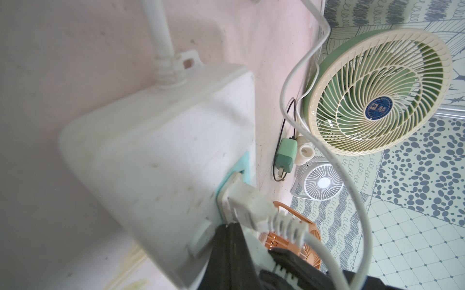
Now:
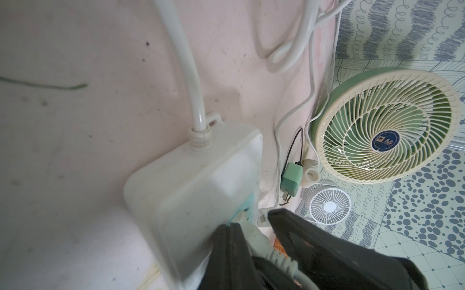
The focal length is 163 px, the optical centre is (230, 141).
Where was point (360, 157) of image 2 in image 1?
[353, 127]
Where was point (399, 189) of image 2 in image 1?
[389, 160]
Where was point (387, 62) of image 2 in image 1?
[377, 27]
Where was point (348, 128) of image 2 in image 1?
[341, 98]
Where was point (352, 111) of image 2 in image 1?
[345, 79]
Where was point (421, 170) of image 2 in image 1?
[409, 139]
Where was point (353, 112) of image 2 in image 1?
[345, 80]
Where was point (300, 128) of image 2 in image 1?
[293, 99]
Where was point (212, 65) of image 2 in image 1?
out of view
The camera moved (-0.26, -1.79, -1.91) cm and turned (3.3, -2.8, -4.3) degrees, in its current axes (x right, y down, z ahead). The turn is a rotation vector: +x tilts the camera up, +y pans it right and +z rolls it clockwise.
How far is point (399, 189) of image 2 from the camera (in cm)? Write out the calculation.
In image 1: (389, 160)
Lens distortion: small
Corrected for the turn = (389, 160) rotated by (-3.3, 2.8, 4.3) degrees = (405, 184)
Disparity in x = 405 − 399 = 6 px, too small to triangulate
Depth by eye ≈ 59.8 cm
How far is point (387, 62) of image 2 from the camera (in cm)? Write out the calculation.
In image 1: (377, 27)
Lens distortion: small, but non-square pixels can throw off triangulation
Depth by eye ≈ 37.2 cm
